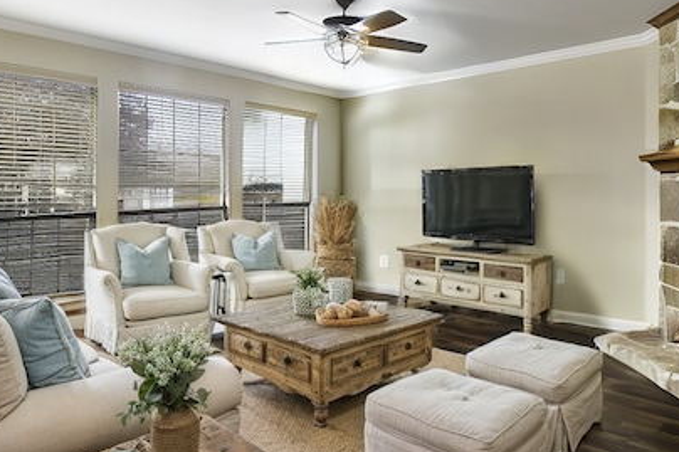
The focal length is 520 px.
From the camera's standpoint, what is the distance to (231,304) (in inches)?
180

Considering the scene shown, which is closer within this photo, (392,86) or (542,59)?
(542,59)

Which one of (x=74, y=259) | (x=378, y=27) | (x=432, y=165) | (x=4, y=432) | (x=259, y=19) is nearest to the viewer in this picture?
(x=4, y=432)

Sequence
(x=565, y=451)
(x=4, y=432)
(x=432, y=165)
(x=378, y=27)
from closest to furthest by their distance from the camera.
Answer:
1. (x=4, y=432)
2. (x=565, y=451)
3. (x=378, y=27)
4. (x=432, y=165)

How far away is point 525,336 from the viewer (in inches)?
113

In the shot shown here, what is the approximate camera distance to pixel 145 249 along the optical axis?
4540 millimetres

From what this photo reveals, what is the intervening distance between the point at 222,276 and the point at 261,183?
174cm

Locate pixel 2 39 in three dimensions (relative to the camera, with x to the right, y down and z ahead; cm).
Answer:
(-259, -147, 435)

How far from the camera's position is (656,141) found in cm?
394

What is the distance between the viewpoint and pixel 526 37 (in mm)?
4198

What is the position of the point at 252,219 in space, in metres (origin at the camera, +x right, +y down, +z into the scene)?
(-0.96, -0.09, 6.16)

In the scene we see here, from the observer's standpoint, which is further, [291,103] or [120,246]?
[291,103]

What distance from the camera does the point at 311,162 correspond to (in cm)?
664

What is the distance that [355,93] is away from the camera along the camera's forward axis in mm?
6599

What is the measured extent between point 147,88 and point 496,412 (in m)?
4.44

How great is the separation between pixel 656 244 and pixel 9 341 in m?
4.27

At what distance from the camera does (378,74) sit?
5720 mm

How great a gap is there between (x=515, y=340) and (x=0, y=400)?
7.49 feet

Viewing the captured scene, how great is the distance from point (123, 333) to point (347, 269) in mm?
2774

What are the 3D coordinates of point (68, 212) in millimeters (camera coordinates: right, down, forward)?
(-2283, -130, 4778)

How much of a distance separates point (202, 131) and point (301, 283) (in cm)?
281

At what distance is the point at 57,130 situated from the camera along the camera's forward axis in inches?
184

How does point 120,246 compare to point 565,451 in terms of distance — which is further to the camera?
point 120,246
